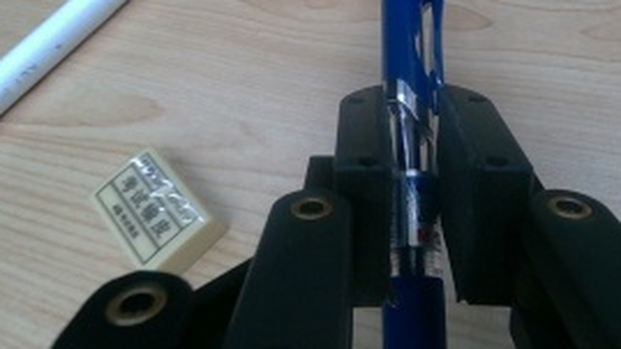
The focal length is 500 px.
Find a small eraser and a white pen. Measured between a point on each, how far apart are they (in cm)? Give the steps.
Small eraser: at (158, 211), depth ~ 13.2 cm
White pen: at (12, 82), depth ~ 16.7 cm
Offset across the image ~ 7.3 cm
Depth offset = 16.7 - 13.2 = 3.5 cm
Total distance = sqrt(offset across the image**2 + depth offset**2) = sqrt(7.3**2 + 3.5**2) = 8.1 cm
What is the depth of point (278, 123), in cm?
15.5
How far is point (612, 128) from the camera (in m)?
0.141
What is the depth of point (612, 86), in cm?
14.7
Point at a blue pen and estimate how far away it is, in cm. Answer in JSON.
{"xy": [412, 40], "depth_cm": 11.0}
